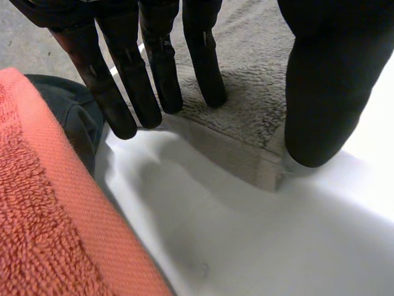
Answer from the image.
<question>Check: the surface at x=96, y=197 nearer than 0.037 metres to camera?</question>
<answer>no</answer>
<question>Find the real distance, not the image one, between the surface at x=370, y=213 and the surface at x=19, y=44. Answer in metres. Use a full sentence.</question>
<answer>The distance separating the surface at x=370, y=213 and the surface at x=19, y=44 is roughly 0.621 metres.</answer>
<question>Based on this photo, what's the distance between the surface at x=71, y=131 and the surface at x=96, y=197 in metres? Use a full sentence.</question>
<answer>The estimated distance from the surface at x=96, y=197 to the surface at x=71, y=131 is 0.083 metres.</answer>
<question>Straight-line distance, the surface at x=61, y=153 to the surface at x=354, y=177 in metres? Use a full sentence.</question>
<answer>The Euclidean distance from the surface at x=61, y=153 to the surface at x=354, y=177 measures 0.116 metres.</answer>
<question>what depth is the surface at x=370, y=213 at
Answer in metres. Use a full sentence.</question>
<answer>The surface at x=370, y=213 appears at a camera distance of 0.083 metres.</answer>
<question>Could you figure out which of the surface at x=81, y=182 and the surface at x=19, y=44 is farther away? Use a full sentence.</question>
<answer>Depth comparison of the surface at x=81, y=182 and the surface at x=19, y=44: the farther is the surface at x=19, y=44.</answer>
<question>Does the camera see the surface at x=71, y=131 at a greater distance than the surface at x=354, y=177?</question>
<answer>yes</answer>
